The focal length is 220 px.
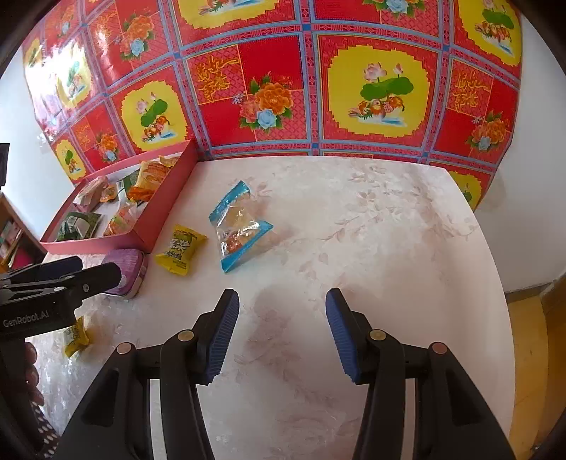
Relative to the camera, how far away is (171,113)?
22.6cm

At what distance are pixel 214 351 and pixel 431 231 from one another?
0.18 meters

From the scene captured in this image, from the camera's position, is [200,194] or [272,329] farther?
[200,194]

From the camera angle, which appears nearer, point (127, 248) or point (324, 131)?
point (127, 248)

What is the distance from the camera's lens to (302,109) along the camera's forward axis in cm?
21.3

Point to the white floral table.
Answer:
(389, 248)

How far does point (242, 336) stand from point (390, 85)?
0.867 ft

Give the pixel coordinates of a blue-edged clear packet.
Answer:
[241, 226]

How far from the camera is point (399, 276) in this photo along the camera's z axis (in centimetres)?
13.6

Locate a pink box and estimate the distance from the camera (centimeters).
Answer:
(106, 244), 16.6 centimeters

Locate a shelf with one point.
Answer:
(14, 234)

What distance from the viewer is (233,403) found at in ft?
0.32

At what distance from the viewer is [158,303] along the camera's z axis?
14.4cm

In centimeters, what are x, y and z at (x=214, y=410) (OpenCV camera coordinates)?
(-4.2, 10.3, 9.4)

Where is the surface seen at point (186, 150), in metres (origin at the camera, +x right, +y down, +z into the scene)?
(-0.123, -0.111, 0.241)

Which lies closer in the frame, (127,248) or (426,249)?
(426,249)

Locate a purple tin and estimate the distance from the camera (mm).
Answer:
[126, 271], 147 mm

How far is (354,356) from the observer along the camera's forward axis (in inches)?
2.64

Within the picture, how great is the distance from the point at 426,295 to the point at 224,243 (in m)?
0.15

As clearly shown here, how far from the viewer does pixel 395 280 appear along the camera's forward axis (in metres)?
0.13

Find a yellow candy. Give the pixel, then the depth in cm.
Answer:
[180,249], 15.6 cm

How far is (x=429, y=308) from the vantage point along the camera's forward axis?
11.7cm

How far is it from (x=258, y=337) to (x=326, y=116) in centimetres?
22.7
